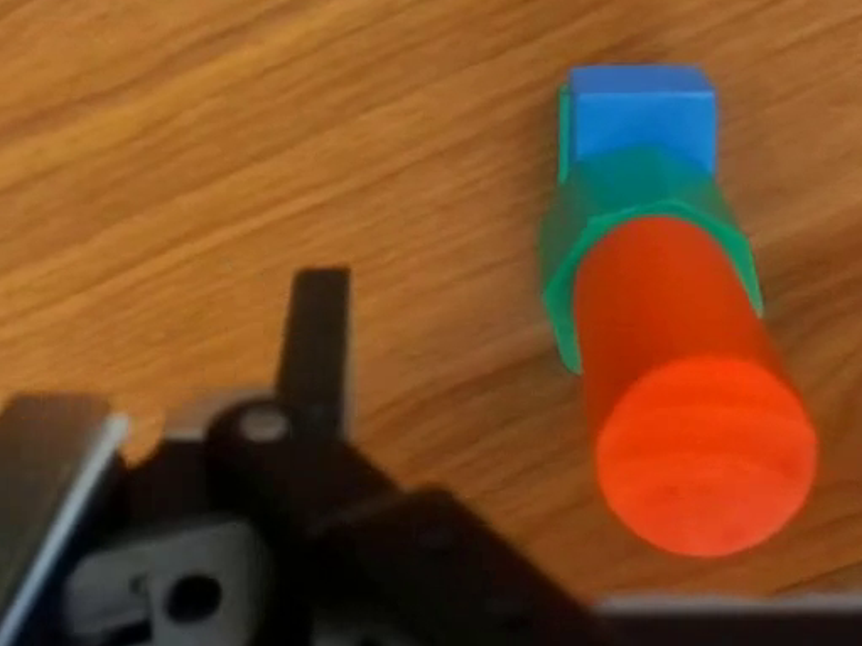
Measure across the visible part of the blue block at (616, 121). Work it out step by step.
Actual size: about 3.2 cm
Opposite edges: (561, 123), (718, 119)
Apparent size = sqrt((718 - 561)^2 + (123 - 119)^2) = 157 px
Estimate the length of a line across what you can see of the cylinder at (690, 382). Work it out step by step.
Actual size: about 3.0 cm
Opposite edges: (591, 430), (772, 343)
Apparent size = sqrt((772 - 591)^2 + (430 - 343)^2) = 201 px
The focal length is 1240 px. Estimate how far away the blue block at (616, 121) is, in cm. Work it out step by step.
Distance from the camera = focal length * actual size / apparent size = 1240 * 3.2 / 157 = 25.3 cm
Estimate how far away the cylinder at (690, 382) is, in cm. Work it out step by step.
Distance from the camera = focal length * actual size / apparent size = 1240 * 3.0 / 201 = 18.5 cm
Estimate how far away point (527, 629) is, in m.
0.08
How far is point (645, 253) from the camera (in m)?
0.21
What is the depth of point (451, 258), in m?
0.32
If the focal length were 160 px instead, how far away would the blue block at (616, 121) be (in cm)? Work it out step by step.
Distance from the camera = focal length * actual size / apparent size = 160 * 3.2 / 157 = 3.3 cm
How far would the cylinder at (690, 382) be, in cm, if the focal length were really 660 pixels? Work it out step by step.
Distance from the camera = focal length * actual size / apparent size = 660 * 3.0 / 201 = 9.9 cm
